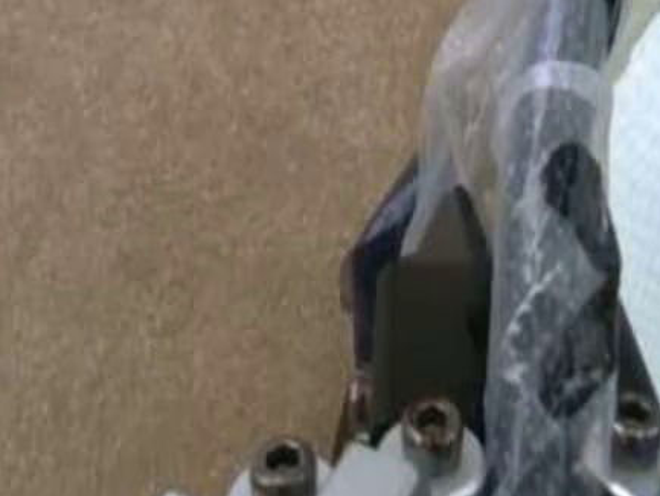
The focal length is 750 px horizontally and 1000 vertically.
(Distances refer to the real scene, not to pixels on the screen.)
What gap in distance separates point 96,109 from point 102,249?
0.069 meters

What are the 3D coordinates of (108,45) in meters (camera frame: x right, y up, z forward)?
(-0.135, 0.094, 0.478)

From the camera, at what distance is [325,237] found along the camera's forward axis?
45.9 centimetres

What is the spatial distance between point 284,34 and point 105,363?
0.637 feet

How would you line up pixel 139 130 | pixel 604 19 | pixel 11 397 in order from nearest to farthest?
pixel 604 19 → pixel 11 397 → pixel 139 130

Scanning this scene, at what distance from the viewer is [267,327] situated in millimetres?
438

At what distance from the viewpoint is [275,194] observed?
0.463 m

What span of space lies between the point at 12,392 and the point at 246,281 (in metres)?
0.129

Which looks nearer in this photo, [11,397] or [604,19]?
[604,19]

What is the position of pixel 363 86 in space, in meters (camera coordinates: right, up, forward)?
(0.024, 0.080, 0.494)

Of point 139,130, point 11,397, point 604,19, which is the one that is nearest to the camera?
point 604,19

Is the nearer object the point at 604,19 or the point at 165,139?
the point at 604,19

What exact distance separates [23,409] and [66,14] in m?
0.186

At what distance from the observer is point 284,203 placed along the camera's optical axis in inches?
18.20

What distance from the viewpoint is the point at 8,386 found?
0.411 meters

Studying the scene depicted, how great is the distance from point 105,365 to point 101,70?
0.460 ft

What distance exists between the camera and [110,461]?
40.6cm

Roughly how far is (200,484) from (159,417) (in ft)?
0.117

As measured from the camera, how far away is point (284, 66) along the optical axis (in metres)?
0.491

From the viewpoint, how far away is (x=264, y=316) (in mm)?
439

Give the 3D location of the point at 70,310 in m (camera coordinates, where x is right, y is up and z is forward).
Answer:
(-0.141, -0.026, 0.427)

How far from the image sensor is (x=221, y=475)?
1.344 feet
